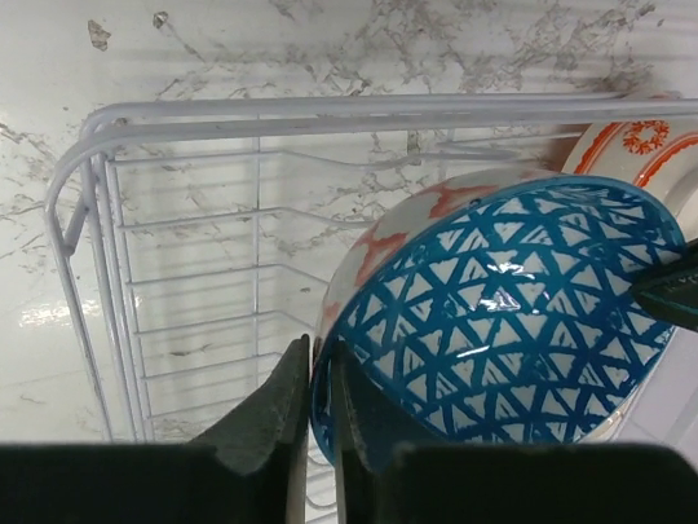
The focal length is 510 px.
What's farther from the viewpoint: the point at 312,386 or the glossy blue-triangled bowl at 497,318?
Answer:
glossy blue-triangled bowl at 497,318
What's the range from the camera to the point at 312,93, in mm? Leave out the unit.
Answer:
251
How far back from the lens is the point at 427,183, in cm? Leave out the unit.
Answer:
31.1
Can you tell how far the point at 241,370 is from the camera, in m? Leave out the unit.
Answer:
0.318
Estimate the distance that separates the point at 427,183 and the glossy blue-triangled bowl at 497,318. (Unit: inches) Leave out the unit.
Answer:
5.3
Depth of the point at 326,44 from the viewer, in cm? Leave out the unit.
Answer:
24.2
